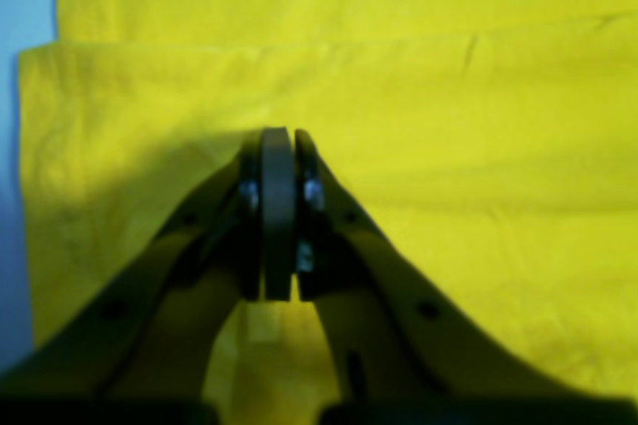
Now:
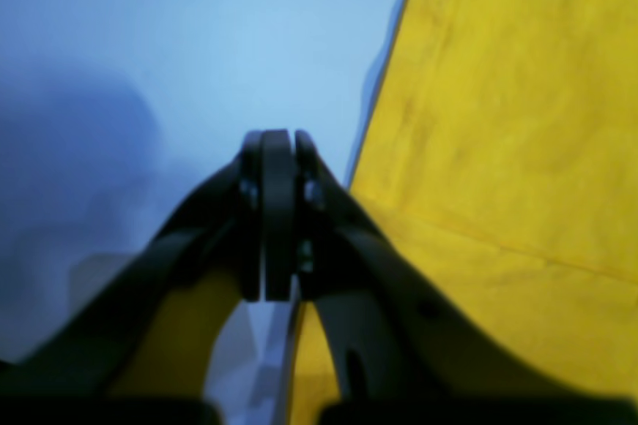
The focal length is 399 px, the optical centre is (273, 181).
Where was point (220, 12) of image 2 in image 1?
out of view
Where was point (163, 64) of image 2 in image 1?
out of view
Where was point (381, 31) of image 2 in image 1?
out of view
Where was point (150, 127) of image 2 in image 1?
out of view
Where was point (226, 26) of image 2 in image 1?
out of view
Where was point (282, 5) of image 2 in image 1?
out of view
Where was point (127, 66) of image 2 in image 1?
out of view
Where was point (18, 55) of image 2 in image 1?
out of view
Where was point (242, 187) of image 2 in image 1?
on the gripper
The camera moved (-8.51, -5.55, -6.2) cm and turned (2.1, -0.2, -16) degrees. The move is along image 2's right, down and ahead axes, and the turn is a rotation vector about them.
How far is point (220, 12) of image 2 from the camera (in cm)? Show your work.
Same point in image 1: out of view, so can't triangulate
Estimated depth ~ 19.0 cm
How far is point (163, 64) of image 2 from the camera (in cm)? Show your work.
Same point in image 1: out of view, so can't triangulate
Estimated depth ~ 19.3 cm
